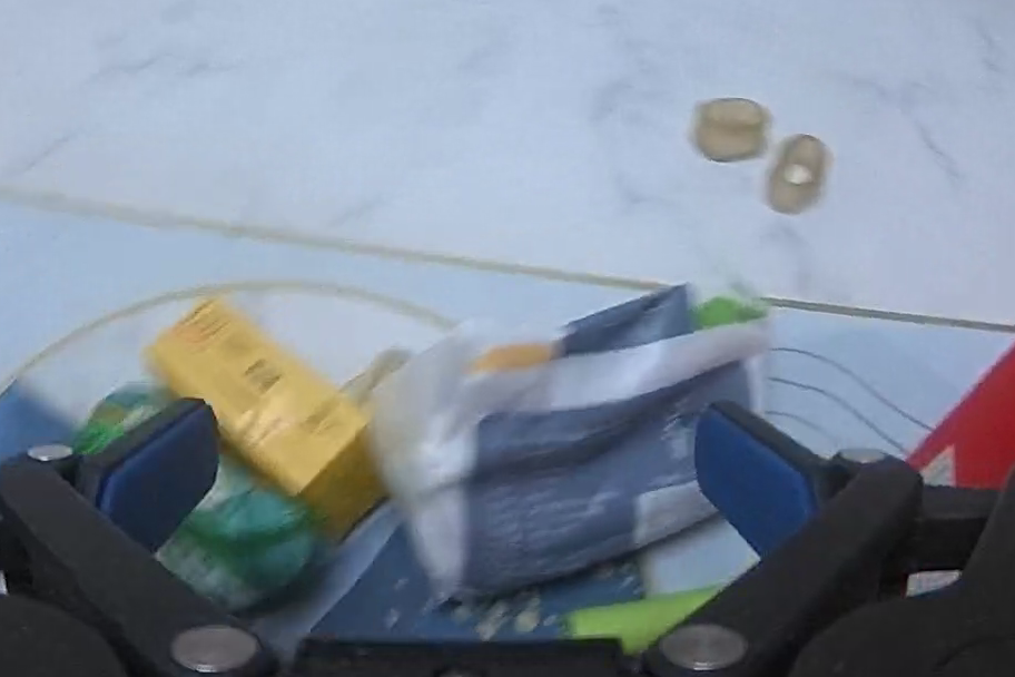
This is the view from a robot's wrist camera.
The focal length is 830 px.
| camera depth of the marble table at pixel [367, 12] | 39.9 cm |
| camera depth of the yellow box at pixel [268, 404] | 23.1 cm |
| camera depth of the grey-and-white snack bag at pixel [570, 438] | 20.4 cm |
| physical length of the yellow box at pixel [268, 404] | 8.4 cm |
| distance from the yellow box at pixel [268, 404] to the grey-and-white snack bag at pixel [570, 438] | 8.7 cm |
